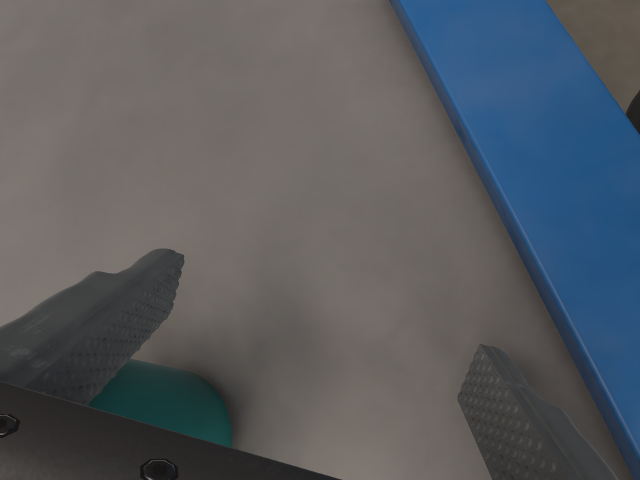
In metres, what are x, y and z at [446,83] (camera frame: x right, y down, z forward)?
(0.059, -0.073, 0.232)

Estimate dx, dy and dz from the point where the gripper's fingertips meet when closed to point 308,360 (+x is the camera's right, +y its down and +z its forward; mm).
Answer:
(-7, 22, 41)

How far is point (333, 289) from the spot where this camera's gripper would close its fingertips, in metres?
0.050

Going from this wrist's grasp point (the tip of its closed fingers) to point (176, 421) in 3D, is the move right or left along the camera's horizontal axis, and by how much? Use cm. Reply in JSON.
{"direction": "left", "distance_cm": 5.3}

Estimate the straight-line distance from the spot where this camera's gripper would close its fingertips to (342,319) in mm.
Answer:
44

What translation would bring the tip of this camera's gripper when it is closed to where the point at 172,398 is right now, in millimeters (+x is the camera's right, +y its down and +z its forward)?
(-56, 26, 2)

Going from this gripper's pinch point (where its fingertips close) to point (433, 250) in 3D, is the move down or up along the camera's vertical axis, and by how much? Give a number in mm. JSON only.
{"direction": "up", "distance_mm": 28}

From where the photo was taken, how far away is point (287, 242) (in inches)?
9.69

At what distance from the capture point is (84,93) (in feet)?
1.043

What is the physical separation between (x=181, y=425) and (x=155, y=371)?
2.3cm

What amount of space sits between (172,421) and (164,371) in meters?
0.028

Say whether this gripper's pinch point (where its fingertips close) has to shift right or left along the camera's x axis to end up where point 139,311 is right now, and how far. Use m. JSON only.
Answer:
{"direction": "left", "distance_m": 0.053}

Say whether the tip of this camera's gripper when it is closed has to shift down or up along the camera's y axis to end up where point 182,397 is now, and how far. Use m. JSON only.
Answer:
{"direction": "down", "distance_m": 0.028}

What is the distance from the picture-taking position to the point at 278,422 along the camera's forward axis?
217 millimetres

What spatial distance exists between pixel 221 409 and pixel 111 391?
7.6 centimetres

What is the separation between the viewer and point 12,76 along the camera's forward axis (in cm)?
34.1

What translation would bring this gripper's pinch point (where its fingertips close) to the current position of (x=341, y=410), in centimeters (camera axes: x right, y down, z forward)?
(0.8, 4.0, 3.0)

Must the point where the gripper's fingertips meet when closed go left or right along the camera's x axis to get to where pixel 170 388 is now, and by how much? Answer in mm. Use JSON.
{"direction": "left", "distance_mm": 58}

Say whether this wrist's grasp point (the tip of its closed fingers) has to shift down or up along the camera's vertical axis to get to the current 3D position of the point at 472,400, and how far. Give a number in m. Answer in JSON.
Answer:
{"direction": "down", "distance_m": 0.023}

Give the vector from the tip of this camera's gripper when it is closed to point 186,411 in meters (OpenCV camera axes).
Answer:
(-0.052, 0.033, 0.007)
